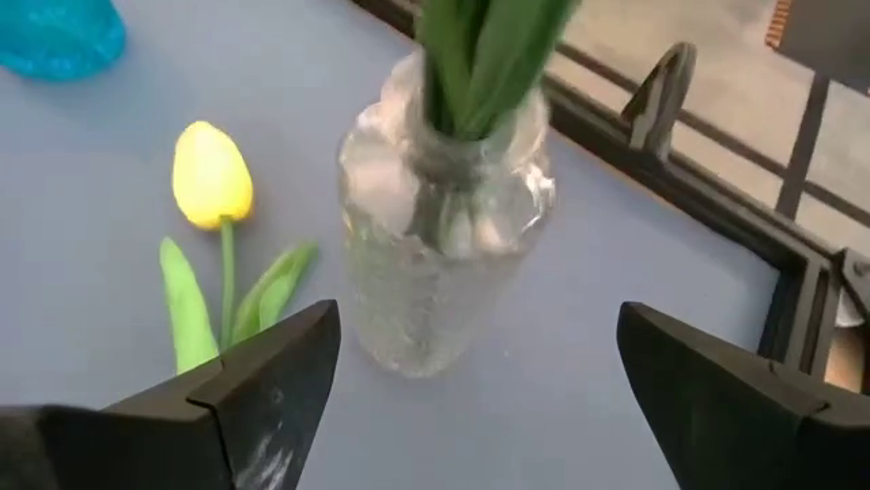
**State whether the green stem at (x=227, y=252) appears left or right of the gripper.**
Should be left.

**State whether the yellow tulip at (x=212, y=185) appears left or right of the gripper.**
Should be left.

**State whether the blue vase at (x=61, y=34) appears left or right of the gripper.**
Should be left.

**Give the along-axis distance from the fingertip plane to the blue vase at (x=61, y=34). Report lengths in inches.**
Approximately 6.0 in.

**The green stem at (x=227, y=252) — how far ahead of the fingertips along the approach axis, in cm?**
Approx. 9.2 cm.

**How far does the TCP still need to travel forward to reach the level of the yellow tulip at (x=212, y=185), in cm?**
That'd be 10.6 cm.

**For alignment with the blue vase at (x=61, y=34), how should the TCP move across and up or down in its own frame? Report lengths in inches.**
Move the gripper 8.1 in to the left and 3.1 in up.

